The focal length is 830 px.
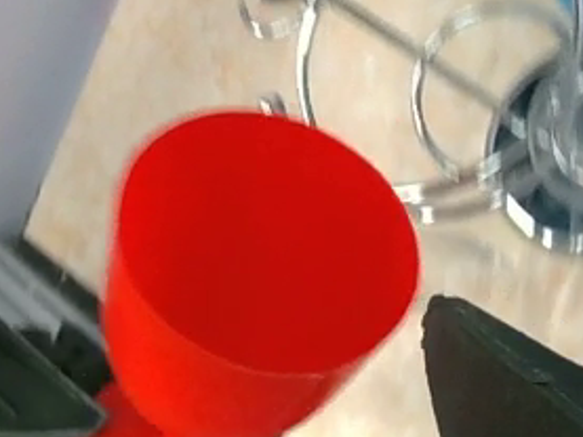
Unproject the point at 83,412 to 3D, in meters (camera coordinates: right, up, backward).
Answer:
(-0.086, -0.080, -0.334)

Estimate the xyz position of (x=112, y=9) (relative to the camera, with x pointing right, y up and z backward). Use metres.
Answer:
(-0.219, 0.256, -0.986)

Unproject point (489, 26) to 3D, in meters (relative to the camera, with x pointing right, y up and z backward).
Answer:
(0.148, 0.145, -0.632)

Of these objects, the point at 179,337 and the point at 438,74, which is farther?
the point at 438,74

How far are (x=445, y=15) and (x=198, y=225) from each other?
0.49 meters

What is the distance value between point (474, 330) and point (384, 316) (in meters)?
0.08

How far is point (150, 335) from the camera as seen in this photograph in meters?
0.20

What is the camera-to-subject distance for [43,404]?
33.5 centimetres

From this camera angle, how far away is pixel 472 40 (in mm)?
638

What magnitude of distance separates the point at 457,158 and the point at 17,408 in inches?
15.63

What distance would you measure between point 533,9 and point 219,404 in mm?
489

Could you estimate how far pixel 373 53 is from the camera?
2.269 feet

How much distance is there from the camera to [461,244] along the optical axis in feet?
2.00

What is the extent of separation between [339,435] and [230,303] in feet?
1.53

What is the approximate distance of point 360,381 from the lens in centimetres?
64.0

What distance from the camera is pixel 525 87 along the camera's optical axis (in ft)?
1.93

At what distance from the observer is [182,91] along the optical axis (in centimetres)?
82.5

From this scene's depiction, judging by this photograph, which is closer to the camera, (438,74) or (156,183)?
(156,183)

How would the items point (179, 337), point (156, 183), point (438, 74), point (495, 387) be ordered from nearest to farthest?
1. point (495, 387)
2. point (179, 337)
3. point (156, 183)
4. point (438, 74)

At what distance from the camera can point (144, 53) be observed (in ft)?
2.87

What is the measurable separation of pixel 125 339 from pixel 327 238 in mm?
60

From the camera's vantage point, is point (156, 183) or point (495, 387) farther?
point (156, 183)

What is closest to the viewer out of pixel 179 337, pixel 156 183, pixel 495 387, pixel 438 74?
pixel 495 387
